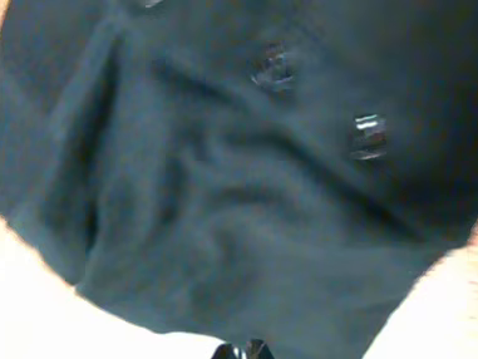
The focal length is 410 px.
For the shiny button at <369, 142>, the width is 1.3 centimetres.
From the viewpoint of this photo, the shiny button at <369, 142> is 16.1 centimetres away.
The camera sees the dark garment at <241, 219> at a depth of 18.7 centimetres.
